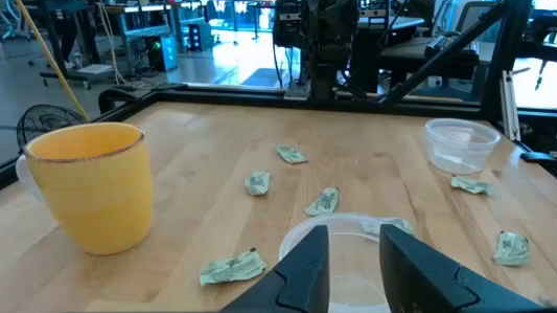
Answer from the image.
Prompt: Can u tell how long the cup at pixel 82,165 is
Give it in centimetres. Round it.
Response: 12

